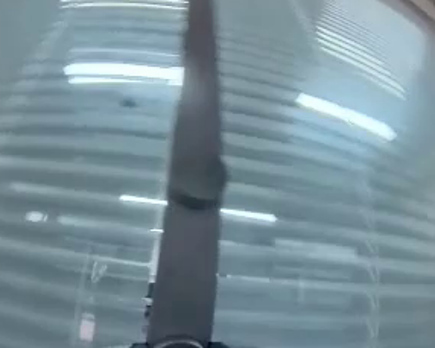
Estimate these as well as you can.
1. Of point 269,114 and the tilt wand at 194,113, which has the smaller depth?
The tilt wand at 194,113
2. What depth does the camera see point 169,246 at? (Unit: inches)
4.2 in
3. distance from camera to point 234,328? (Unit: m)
0.131 m
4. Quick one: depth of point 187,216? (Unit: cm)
11.5 cm
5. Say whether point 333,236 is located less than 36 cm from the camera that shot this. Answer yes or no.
Yes
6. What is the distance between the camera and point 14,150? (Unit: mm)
147 mm
